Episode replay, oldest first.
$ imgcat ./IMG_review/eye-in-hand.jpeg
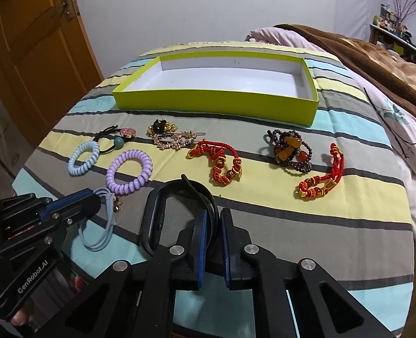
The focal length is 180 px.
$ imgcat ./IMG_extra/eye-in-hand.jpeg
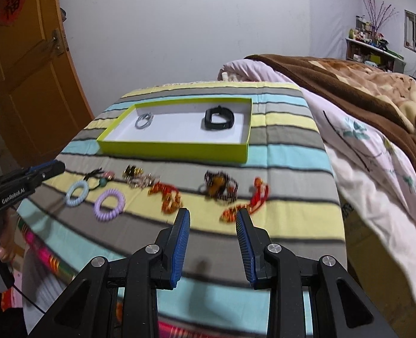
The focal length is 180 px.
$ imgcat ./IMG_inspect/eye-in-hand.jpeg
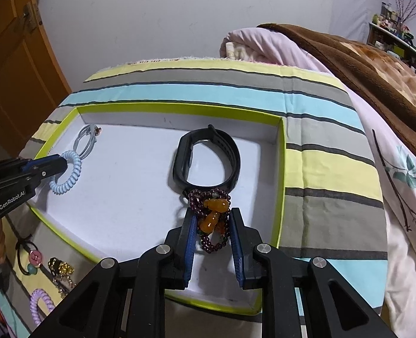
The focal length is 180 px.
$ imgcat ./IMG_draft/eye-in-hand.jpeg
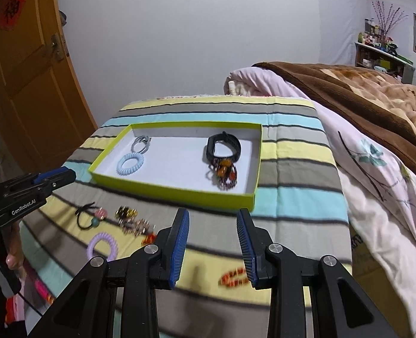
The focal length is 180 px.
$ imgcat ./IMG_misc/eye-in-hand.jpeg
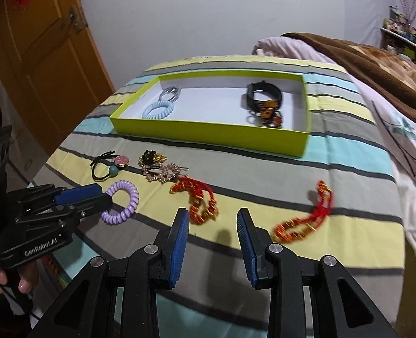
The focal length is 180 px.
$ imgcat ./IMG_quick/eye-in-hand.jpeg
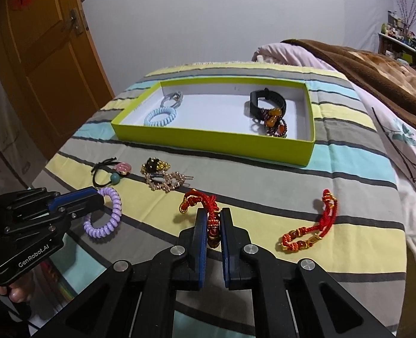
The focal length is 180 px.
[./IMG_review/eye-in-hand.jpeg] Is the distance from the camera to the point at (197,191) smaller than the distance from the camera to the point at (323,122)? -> yes
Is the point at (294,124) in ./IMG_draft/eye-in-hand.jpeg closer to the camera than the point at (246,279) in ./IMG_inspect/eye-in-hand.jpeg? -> no
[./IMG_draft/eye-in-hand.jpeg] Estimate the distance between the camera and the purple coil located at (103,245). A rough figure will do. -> 8 in
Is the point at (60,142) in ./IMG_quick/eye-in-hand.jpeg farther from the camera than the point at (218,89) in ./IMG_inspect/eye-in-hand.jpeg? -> yes
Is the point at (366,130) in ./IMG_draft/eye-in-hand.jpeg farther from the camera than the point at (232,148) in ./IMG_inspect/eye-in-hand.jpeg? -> yes
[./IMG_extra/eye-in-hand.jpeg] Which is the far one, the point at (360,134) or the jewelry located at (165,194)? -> the point at (360,134)
